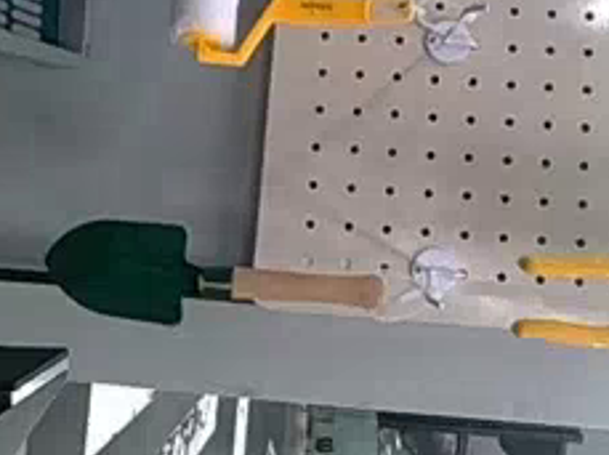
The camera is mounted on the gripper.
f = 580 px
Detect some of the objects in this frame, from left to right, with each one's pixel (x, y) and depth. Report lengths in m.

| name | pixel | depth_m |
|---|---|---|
| white pegboard hook | [434, 272] | 0.426 |
| white pegboard hook | [448, 41] | 0.441 |

